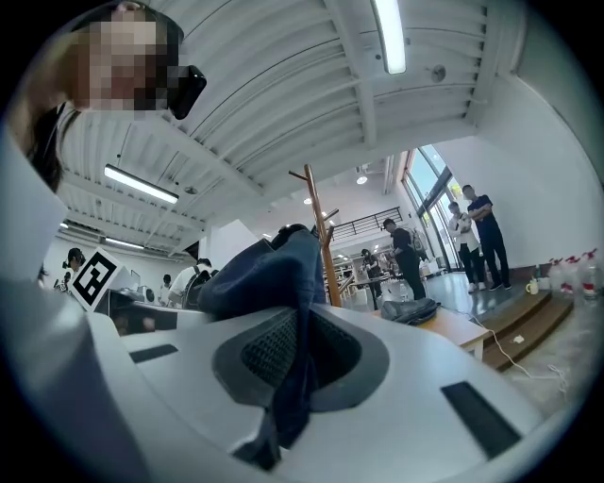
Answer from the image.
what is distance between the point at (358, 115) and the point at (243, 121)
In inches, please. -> Approximately 54.4 inches.
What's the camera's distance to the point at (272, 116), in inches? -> Approximately 52.0 inches.
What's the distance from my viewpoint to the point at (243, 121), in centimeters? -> Approximately 129.6 centimeters.
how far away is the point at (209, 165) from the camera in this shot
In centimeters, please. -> Approximately 160.0 centimeters.
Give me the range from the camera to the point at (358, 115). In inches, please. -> Approximately 54.4 inches.
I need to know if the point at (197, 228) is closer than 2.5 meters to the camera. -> No.
